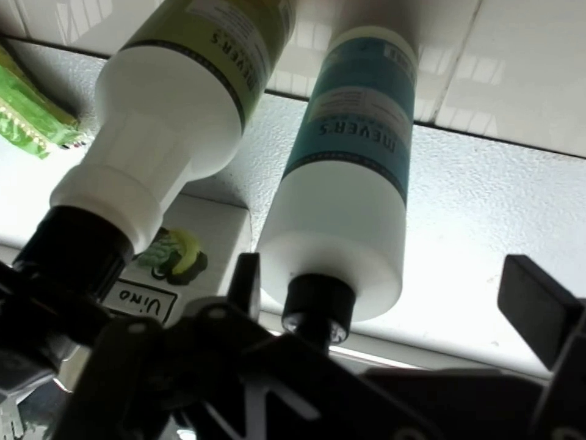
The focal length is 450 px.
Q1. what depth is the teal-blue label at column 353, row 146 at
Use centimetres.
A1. About 19.5 cm.

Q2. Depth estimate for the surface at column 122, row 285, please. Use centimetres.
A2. About 35.8 cm.

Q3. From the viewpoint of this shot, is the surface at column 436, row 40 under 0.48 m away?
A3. Yep.

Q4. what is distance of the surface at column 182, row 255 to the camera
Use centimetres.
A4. About 37.8 cm.

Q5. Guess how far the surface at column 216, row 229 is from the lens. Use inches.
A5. About 15.9 in.

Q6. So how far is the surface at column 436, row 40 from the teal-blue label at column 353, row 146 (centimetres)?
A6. About 12.6 cm.

